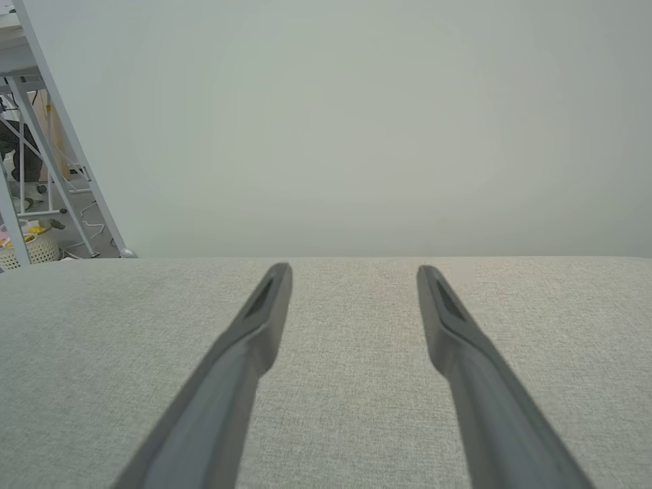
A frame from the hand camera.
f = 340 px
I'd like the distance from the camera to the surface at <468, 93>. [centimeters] Close to 45 centimeters.
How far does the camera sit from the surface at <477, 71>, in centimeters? It's roughly 43 centimeters from the lens.
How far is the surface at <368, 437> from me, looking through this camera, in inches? Close to 8 inches.
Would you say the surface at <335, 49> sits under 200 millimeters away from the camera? no
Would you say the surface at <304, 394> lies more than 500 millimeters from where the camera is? no
